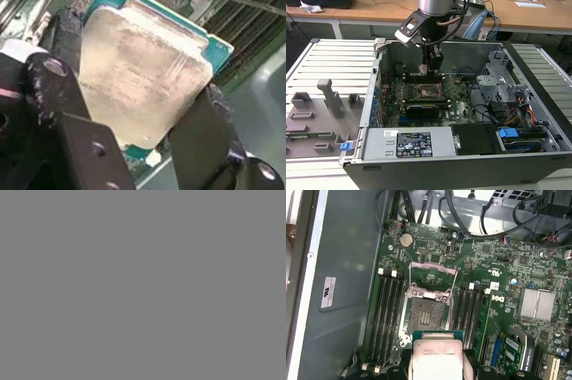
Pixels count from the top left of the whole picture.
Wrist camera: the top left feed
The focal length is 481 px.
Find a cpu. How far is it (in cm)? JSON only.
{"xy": [143, 69], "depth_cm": 14.5}
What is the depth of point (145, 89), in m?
0.149
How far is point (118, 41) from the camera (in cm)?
14.0
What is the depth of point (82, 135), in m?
0.089
